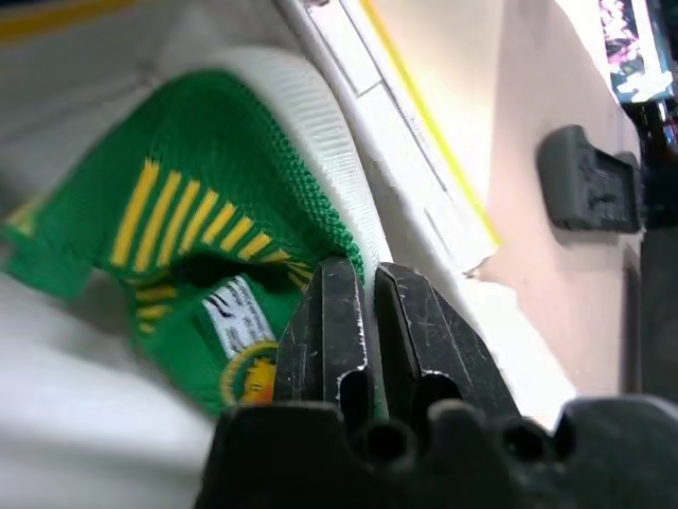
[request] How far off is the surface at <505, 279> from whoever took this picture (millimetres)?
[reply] Roughly 293mm from the viewpoint.
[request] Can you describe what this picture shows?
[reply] A black gripper is pinching a piece of green knitted fabric with yellow stripes and a white band, with a white and yellow object and a dark grey plastic piece nearby.
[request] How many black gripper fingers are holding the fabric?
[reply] Two black gripper fingers are holding the fabric.
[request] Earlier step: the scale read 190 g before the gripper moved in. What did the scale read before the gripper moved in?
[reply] The scale read 190 g.
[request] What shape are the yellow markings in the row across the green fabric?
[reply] Narrow parallel stripes
